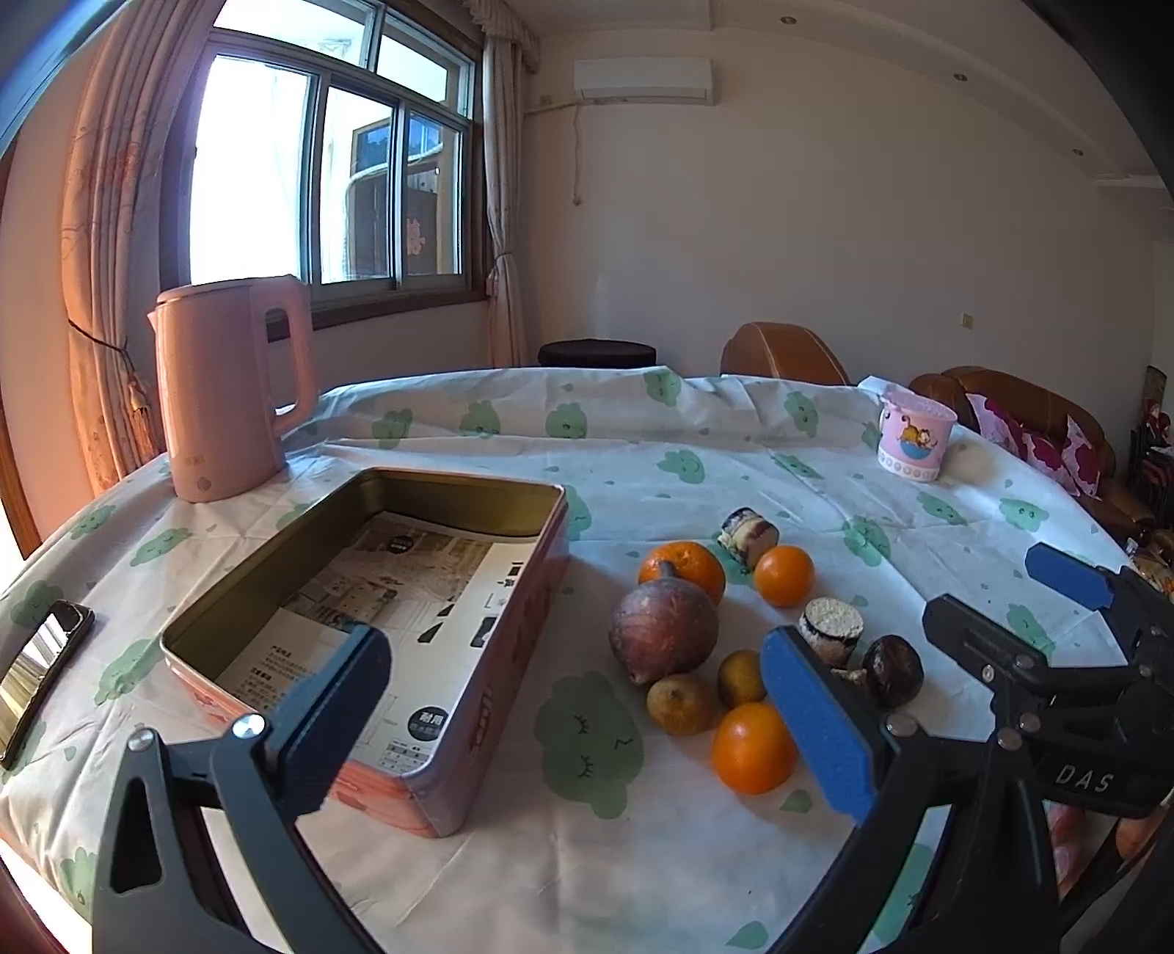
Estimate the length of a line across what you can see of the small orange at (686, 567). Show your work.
True size ≈ 4.5 cm
Edge pixels: (646, 556), (726, 579)
Size in pixels = √((726 - 646)² + (579 - 556)²) = 83 px
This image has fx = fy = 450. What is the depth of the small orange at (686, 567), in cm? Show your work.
Depth = focal length × true size / size in pixels = 450 × 4.5 / 83 = 24.4 cm
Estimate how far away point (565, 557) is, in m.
0.266
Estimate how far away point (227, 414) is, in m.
0.331
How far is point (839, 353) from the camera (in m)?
2.176
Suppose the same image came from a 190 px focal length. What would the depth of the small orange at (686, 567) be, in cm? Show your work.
Depth = focal length × true size / size in pixels = 190 × 4.5 / 83 = 10.3 cm
